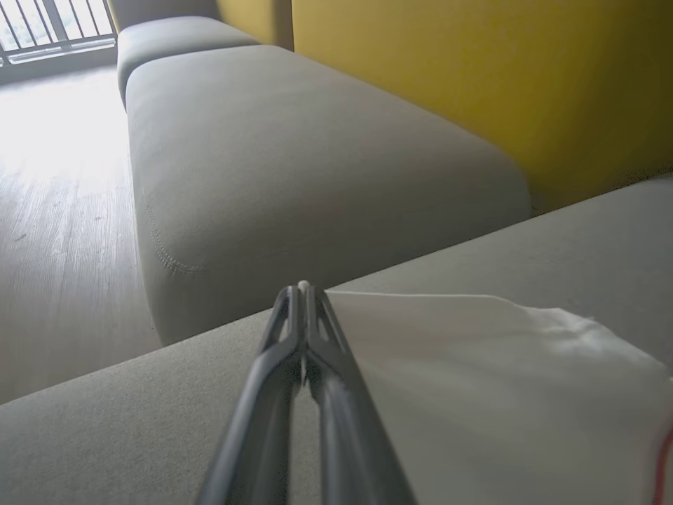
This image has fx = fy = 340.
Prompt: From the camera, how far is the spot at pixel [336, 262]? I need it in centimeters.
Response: 40.7 cm

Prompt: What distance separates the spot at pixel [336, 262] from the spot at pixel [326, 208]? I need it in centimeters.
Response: 6.6 cm

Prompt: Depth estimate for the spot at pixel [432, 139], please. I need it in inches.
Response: 21.4 in

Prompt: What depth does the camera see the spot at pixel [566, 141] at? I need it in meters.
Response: 0.526 m

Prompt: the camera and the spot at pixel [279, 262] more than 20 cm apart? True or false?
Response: true

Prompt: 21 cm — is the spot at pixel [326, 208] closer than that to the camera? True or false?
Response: false

